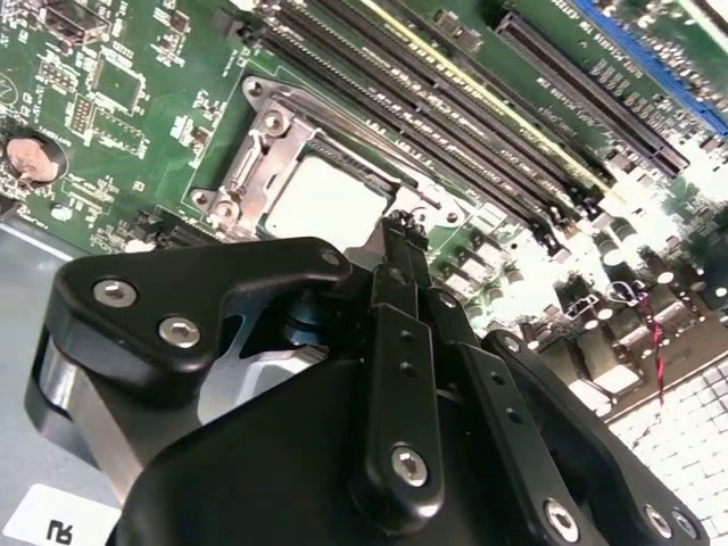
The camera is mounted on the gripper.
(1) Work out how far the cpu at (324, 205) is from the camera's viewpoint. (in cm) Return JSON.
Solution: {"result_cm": 18.6}
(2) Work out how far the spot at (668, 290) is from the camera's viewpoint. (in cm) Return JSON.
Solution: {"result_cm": 19.8}
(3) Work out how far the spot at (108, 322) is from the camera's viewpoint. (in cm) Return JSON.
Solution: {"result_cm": 6.7}
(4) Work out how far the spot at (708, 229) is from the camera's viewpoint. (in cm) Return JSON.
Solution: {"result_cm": 18.9}
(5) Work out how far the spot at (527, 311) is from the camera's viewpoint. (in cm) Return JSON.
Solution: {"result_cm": 22.1}
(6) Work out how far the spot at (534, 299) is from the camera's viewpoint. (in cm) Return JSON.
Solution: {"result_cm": 21.7}
